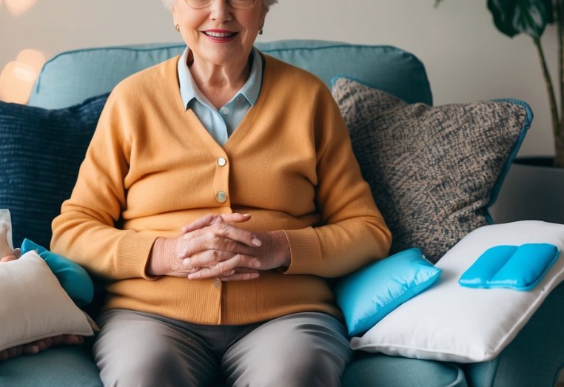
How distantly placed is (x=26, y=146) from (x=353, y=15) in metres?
1.18

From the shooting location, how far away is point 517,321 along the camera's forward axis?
1355 mm

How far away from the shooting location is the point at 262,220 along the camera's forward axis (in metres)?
1.59

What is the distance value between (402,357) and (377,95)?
68 cm

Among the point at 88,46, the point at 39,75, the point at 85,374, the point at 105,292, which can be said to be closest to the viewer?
the point at 85,374

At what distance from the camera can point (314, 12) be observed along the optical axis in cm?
246

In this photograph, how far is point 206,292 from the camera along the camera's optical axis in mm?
1499

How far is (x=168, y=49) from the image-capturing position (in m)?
2.04

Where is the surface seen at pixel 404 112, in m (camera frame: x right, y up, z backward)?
(0.28, 0.19, -1.86)

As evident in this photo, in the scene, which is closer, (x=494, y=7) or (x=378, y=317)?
(x=378, y=317)

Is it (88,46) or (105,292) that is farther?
(88,46)

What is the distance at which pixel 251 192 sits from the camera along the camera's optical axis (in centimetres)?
160

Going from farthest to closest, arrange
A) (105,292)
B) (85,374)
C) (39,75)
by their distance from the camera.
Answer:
(39,75)
(105,292)
(85,374)

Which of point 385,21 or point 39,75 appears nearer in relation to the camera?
point 39,75

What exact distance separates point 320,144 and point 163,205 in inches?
14.2

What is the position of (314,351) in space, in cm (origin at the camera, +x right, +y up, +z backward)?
(5, -27, -137)

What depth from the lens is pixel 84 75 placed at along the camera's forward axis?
1.98 meters

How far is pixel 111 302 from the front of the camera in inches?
62.2

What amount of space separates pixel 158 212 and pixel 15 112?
430 millimetres

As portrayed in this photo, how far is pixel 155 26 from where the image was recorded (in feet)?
8.02

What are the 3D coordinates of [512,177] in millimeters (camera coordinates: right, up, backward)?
(664, 46, -2342)

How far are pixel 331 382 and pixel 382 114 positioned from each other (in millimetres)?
744

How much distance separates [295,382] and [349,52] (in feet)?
3.44
